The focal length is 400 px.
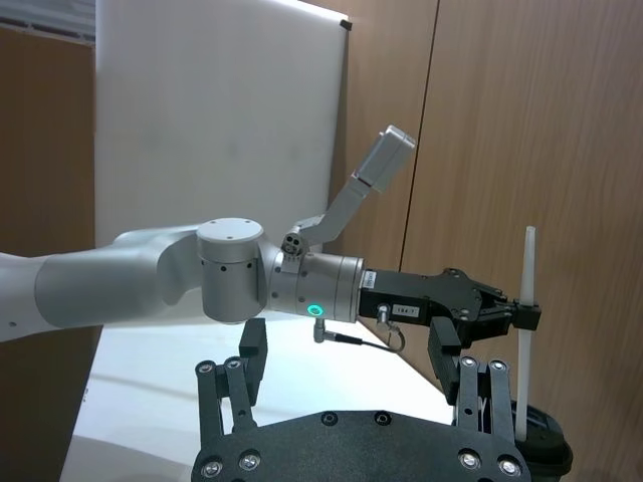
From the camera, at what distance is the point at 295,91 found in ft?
3.11

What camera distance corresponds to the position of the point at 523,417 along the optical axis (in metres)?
0.34

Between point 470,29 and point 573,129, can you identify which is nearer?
point 573,129

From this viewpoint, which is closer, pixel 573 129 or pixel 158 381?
pixel 573 129

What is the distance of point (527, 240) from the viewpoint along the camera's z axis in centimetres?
30.6

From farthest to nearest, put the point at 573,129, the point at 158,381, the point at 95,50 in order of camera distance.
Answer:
1. the point at 95,50
2. the point at 158,381
3. the point at 573,129

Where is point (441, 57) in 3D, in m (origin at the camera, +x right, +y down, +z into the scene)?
(0.193, -0.300, 0.642)

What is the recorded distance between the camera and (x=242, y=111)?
2.978ft

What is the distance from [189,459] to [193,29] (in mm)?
803

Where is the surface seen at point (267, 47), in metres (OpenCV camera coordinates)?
(-0.127, -0.442, 0.897)

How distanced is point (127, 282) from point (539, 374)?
0.46 metres

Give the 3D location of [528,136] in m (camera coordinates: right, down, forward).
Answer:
(0.256, -0.131, 0.487)

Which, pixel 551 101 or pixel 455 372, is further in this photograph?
pixel 551 101

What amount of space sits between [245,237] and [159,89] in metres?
0.66

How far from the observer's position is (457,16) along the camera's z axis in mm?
608

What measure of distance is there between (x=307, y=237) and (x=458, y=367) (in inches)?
7.67

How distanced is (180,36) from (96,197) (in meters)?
0.38

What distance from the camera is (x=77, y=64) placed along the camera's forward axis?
0.77 metres

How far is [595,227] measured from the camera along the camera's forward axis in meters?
0.41

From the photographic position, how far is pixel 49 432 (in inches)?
35.18

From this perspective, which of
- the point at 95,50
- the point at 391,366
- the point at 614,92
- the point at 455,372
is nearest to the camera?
the point at 455,372

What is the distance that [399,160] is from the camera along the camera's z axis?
0.920ft

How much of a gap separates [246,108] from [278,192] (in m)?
0.21
